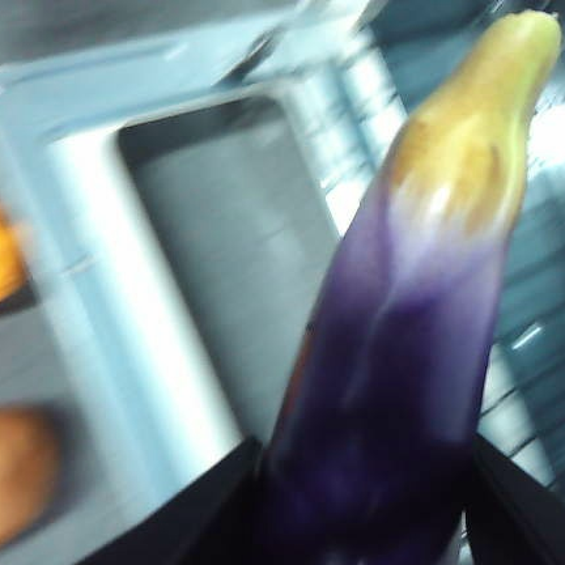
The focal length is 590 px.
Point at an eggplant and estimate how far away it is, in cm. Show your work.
Position in the image: (368, 457)
Edges: (316, 306), (492, 338)
Apparent span = √((492 − 316)² + (338 − 306)²) = 179 px
Real span ≈ 2.9 cm
Depth = focal length × real span ÷ apparent span = 590 × 2.9 ÷ 179 = 9.6 cm
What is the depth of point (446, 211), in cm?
9.1
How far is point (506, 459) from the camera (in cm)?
10.6
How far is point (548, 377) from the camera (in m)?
0.30
